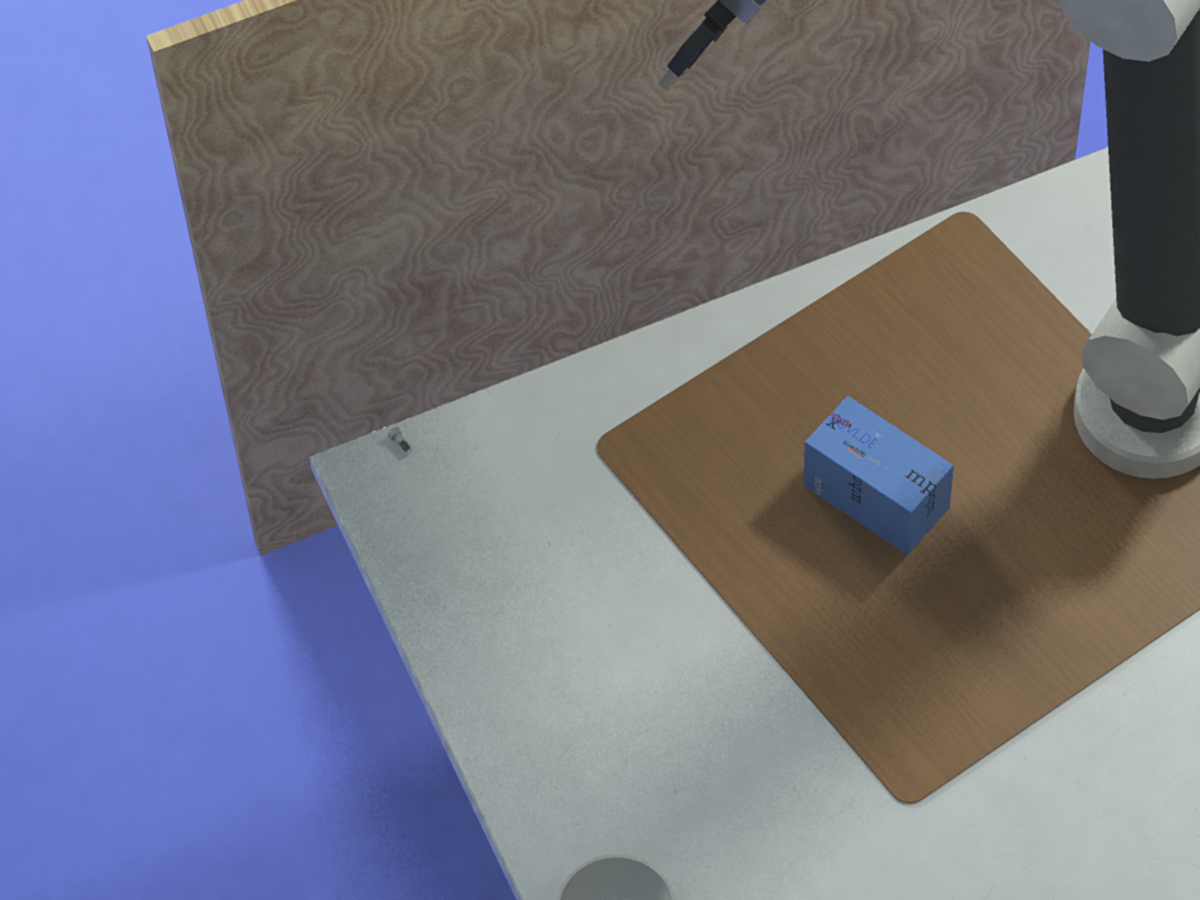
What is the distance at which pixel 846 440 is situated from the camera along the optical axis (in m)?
3.338

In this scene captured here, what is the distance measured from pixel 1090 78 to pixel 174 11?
110.1cm

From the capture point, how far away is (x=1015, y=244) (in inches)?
139.35

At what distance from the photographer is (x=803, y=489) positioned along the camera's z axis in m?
3.400

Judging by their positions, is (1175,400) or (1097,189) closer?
(1175,400)

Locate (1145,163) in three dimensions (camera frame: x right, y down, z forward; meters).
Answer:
(0.449, -0.236, 3.067)

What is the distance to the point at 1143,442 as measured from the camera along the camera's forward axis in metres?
3.374

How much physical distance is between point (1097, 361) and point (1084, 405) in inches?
4.15

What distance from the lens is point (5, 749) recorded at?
13.032 ft

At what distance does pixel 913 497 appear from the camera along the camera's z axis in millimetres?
3305

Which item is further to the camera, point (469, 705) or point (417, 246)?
point (417, 246)

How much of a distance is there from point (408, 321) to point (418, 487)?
0.462 meters

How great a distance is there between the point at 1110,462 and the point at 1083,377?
84 millimetres

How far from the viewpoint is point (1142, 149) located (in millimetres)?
3054

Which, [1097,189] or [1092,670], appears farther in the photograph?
[1097,189]

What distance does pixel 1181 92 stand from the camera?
3.000 metres

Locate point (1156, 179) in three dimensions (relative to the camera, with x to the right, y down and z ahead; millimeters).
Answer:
(460, -224, 3081)
